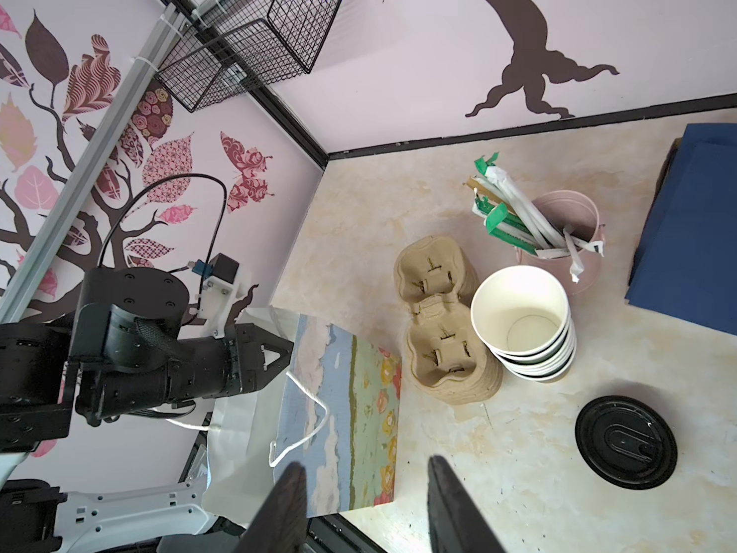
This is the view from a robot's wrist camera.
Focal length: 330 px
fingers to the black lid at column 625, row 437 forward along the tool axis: 21.2 centimeters
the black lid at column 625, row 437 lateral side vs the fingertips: right
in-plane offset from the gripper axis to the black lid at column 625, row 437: 29.5 centimeters right; 22.6 centimeters down
